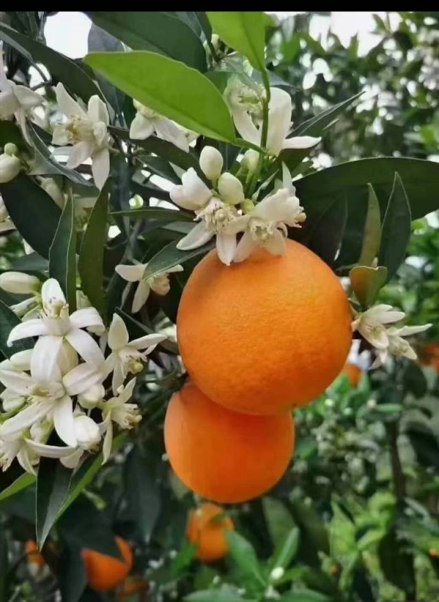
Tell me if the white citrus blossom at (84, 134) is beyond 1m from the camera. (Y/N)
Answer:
N
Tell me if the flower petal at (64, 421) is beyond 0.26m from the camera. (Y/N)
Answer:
Y
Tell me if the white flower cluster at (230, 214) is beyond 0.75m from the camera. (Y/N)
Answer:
N
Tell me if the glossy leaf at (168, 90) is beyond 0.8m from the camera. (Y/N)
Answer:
N
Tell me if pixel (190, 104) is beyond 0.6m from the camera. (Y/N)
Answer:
N
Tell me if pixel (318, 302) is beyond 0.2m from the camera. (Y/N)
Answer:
Y
